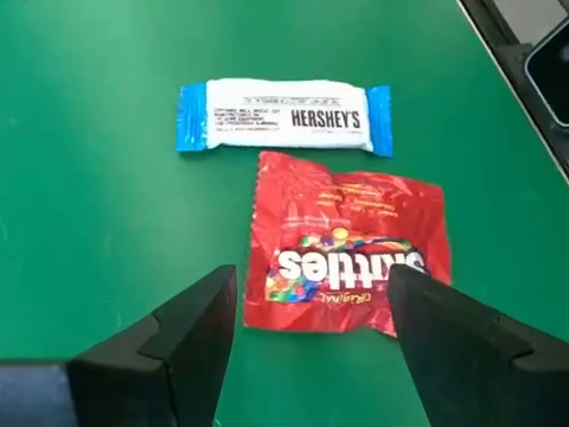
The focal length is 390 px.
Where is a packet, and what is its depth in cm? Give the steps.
Position in the image: (344, 224)
Edge pixels: (251, 239), (448, 256)
Size in the image = √((448 - 251)² + (256 - 239)²) = 198 px
Physical size ≈ 8.0 cm
Distance = focal length · physical size / size in the image = 390 · 8.0 / 198 = 15.8 cm
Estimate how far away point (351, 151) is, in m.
0.17
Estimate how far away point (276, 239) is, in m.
0.15
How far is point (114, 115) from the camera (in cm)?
16.3
